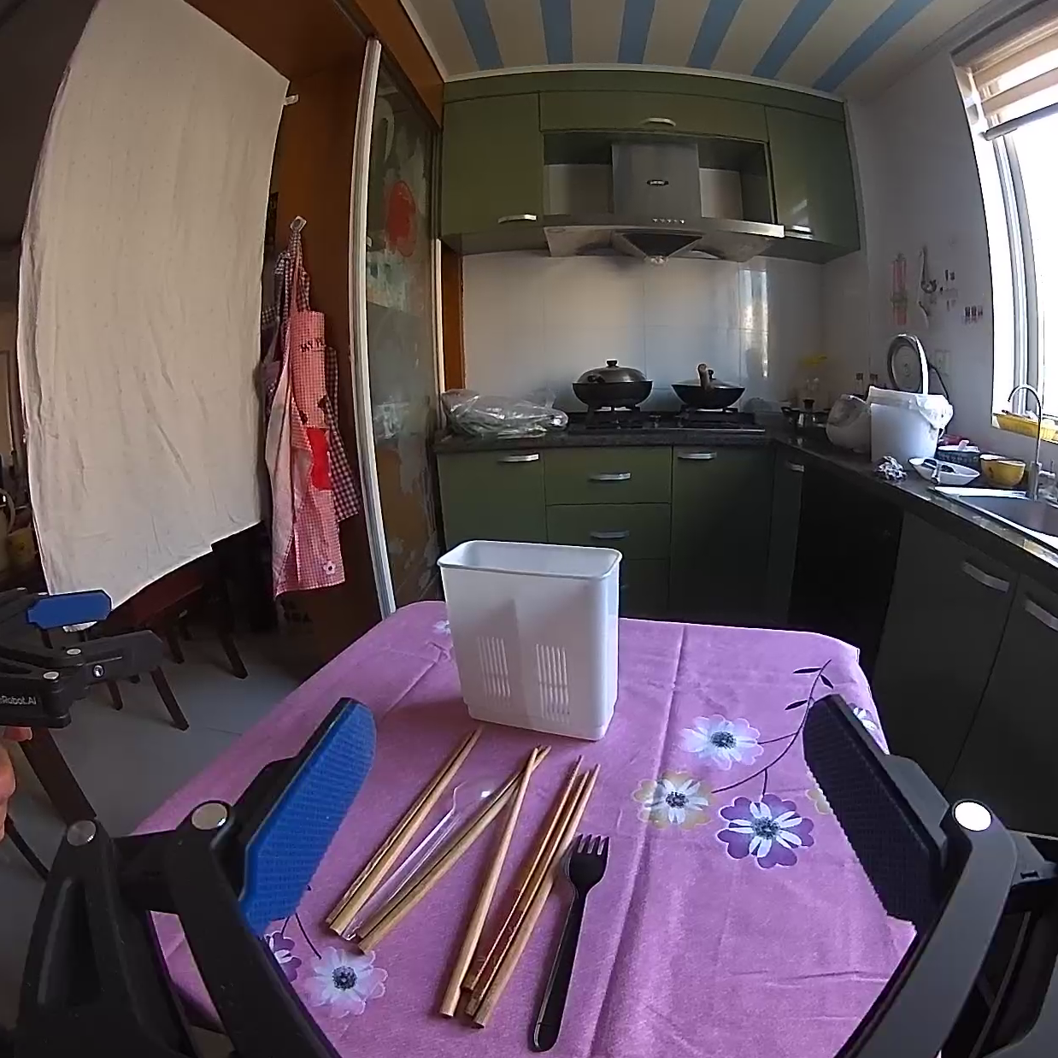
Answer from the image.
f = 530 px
The black plastic fork sits 262 mm from the camera.
The white slotted utensil holder is roughly 143 mm across.
Of the sink counter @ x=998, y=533 and the purple flowered tablecloth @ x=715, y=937, the more remote from the camera is the sink counter.
The scene depth at the white slotted utensil holder is 413 mm.
